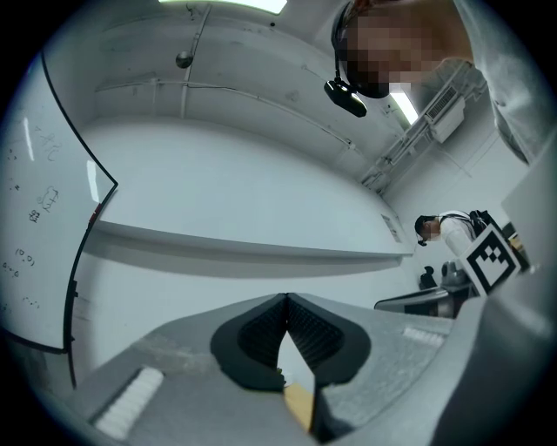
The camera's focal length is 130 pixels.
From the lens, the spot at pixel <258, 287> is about 28.1 in away.
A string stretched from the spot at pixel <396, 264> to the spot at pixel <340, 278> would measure 55.5 in.
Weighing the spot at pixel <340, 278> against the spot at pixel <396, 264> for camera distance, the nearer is the spot at pixel <340, 278>.
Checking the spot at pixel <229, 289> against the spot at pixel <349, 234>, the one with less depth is the spot at pixel <229, 289>.
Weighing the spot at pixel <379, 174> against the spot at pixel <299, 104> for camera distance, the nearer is the spot at pixel <299, 104>.
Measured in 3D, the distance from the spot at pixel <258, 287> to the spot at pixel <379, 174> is 115.5 in.
